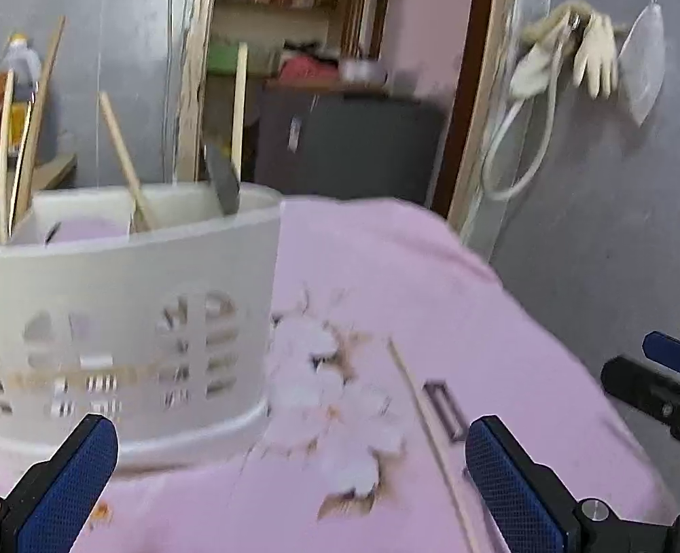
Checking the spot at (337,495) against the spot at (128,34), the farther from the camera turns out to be the spot at (128,34).
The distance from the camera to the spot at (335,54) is 186.6 centimetres.
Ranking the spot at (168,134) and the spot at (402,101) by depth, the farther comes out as the spot at (402,101).
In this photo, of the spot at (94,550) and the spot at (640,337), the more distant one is the spot at (640,337).
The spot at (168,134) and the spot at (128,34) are 22.4 centimetres apart.
